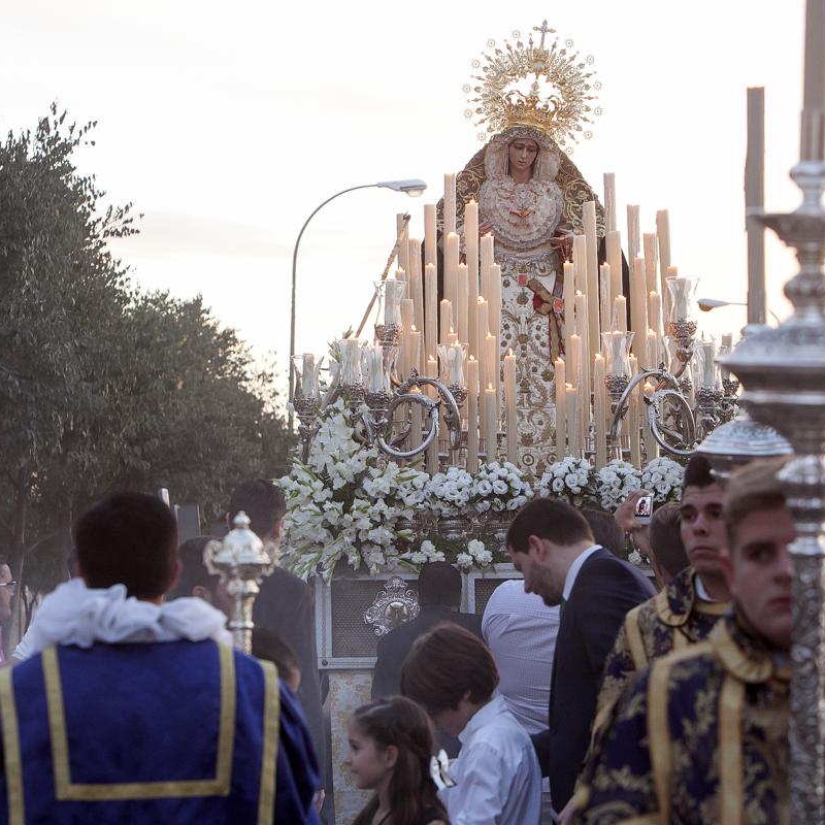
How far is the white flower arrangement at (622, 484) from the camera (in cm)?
1014.8
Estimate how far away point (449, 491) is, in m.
10.000
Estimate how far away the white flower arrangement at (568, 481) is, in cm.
1021.1
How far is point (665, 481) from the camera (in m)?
10.086
